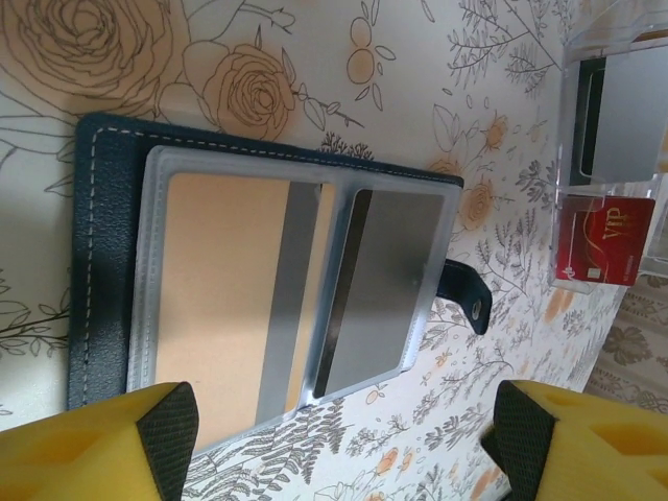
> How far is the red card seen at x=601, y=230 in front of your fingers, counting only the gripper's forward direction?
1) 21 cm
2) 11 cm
1)
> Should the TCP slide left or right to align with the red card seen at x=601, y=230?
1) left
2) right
2)
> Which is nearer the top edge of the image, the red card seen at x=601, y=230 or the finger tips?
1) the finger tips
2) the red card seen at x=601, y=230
2)
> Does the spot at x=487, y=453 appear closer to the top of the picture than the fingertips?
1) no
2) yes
1)
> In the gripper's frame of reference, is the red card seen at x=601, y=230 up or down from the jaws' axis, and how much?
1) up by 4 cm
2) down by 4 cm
2)
